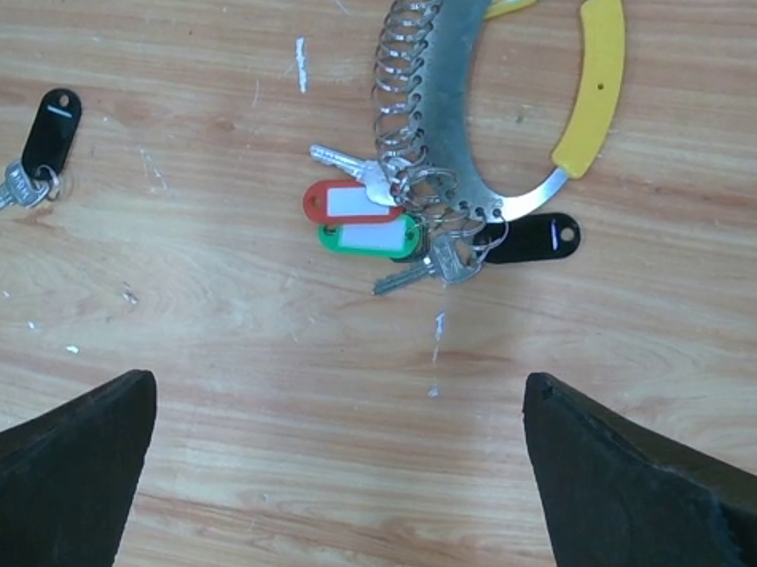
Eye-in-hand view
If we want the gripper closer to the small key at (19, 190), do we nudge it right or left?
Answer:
left
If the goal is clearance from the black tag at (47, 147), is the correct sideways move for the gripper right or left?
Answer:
right
